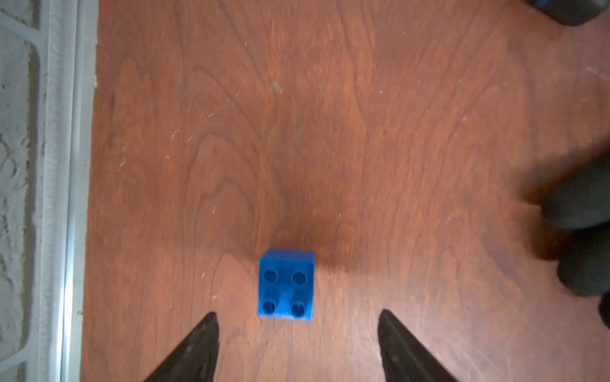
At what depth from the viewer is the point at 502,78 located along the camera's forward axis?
4.84 inches

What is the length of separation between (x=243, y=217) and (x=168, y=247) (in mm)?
57

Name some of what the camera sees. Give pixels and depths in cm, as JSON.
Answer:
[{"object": "blue lego brick", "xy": [286, 284], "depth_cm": 11.9}]

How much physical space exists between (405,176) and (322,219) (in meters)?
0.056

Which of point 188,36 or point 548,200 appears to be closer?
point 548,200

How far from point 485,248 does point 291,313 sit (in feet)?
0.393

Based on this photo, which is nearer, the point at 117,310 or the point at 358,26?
the point at 358,26

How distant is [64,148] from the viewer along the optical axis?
17.1 centimetres

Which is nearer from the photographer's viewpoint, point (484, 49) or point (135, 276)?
point (484, 49)

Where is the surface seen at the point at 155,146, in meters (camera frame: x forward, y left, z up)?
(0.147, 0.099, 0.032)

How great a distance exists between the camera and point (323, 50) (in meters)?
0.132

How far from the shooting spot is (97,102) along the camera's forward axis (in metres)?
0.151

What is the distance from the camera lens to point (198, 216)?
0.474 ft

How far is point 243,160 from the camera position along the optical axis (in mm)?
140

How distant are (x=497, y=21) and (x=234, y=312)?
9.04 inches

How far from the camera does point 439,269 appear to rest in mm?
130

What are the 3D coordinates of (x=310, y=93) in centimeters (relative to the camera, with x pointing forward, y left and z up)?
(13.4, -0.6, 6.0)

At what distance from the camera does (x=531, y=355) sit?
12.7 centimetres
